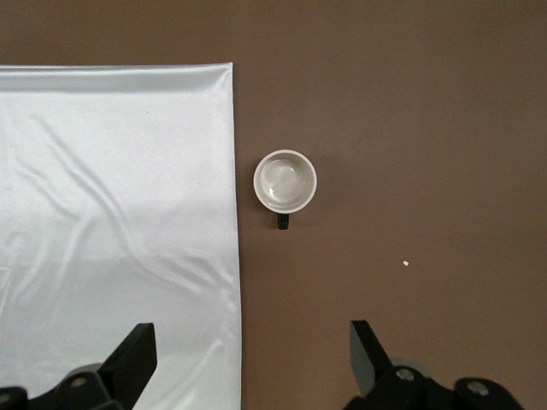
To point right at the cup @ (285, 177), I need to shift 33 mm to the right and 62 mm up.
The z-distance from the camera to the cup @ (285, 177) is 579 mm.
